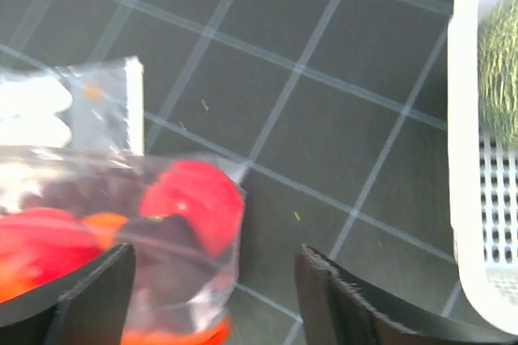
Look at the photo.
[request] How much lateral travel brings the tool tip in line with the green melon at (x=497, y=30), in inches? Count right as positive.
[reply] 7
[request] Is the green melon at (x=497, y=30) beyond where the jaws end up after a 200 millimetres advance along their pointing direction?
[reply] no
